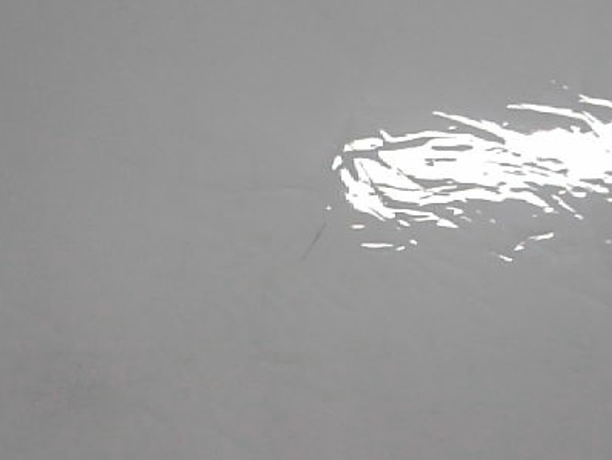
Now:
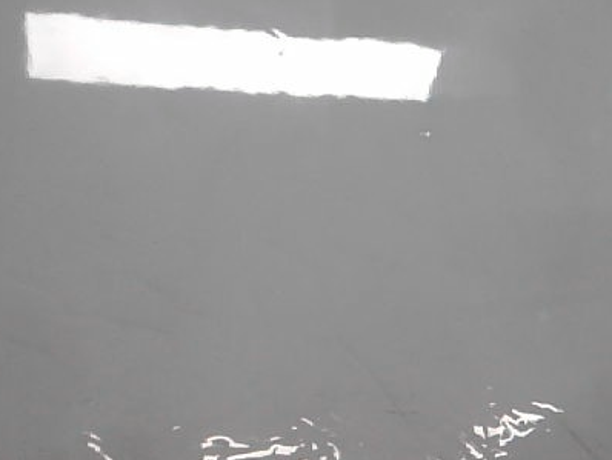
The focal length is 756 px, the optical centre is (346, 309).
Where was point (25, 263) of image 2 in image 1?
[477, 80]
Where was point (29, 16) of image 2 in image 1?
out of view
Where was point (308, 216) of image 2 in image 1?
out of view
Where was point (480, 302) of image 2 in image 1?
out of view
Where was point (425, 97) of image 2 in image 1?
out of view
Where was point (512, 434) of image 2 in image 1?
out of view
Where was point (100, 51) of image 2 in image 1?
out of view
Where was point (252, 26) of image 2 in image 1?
out of view
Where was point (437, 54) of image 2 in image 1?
out of view
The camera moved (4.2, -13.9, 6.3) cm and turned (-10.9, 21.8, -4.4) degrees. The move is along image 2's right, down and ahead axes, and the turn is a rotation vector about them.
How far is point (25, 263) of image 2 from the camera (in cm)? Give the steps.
Same point in image 1: (477, 80)
Lens distortion: small
With the camera's turn undone = (477, 80) rotated by (10.9, -21.8, 4.4) degrees = (209, -91)
Parallax in y = -91 - 263 = -354 px
Pixels from centre = -91 - 309 = -400 px
Depth = (focal length * move down - pixels from centre * move ahead) / parallax = (756 * (-13.9) - (-400) * 6.3) / (-354) = (-10508.4 - (-2520)) / (-354) = -7988.4 / (-354) = 22.6 cm
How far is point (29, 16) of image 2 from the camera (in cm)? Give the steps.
Same point in image 1: out of view, so can't triangulate
Depth by eye ≈ 23.6 cm
